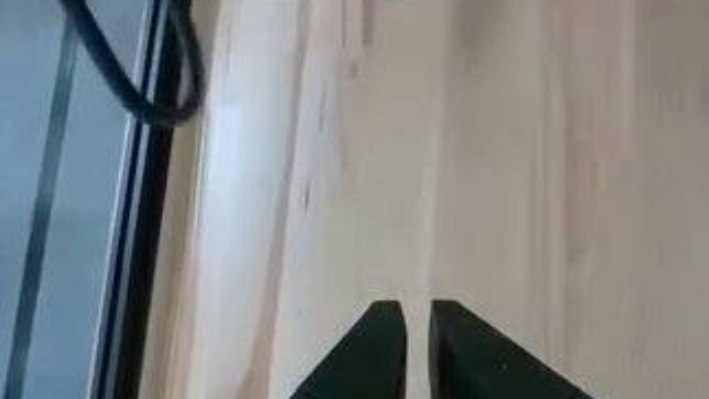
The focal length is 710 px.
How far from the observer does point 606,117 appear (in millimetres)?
316

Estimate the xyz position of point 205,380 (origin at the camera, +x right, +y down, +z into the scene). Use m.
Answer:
(-0.084, 0.102, 0.399)

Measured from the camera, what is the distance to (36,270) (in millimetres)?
1926

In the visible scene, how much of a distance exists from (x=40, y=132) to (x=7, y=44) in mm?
419

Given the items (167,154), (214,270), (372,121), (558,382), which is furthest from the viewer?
(167,154)

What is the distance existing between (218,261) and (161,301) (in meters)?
0.049

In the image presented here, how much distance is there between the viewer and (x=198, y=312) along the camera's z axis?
0.411 metres

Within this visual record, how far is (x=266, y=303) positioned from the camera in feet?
1.275

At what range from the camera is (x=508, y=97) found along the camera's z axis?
1.123ft

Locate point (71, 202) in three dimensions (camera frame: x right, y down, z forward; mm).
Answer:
(-760, 9, 1908)

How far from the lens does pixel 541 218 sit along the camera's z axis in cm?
32.1

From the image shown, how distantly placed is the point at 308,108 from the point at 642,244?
7.62 inches

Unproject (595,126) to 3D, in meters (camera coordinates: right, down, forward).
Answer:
(0.108, -0.033, 0.318)

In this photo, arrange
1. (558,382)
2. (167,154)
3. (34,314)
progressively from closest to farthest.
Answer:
1. (558,382)
2. (167,154)
3. (34,314)

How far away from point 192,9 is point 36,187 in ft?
5.722

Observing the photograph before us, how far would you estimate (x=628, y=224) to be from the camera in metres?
0.301

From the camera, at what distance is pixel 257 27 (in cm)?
43.5

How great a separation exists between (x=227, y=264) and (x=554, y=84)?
204 mm

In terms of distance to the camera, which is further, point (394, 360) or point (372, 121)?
point (372, 121)

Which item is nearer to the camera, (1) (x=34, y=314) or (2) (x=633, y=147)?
(2) (x=633, y=147)

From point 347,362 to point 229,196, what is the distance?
1.131 ft

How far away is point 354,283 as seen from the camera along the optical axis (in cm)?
36.3

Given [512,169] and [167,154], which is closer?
[512,169]
